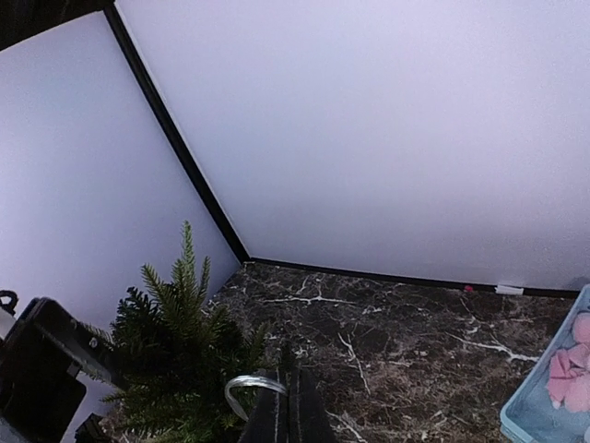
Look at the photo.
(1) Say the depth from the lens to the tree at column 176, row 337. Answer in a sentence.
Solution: Its depth is about 291 mm.
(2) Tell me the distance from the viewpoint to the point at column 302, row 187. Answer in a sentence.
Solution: Its depth is about 741 mm.
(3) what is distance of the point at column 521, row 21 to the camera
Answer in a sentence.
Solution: The depth is 288 mm.
